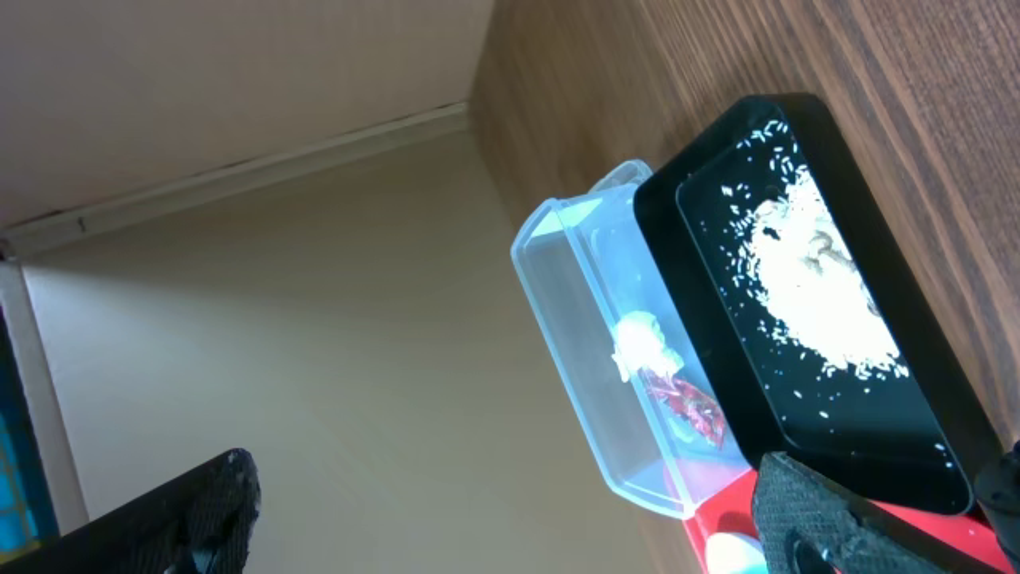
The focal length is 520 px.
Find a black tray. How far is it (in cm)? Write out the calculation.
Position in the image: (883, 424)
Edge pixels: (707, 129), (900, 504)
Size in pixels = sqrt((900 - 707)^2 + (504 - 129)^2) = 422 px
Physical size ≈ 29.0 cm
Depth = focal length * physical size / size in pixels = 520 * 29.0 / 422 = 35.7 cm
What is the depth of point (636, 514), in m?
0.825
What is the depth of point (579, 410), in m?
0.612
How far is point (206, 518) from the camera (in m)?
0.079
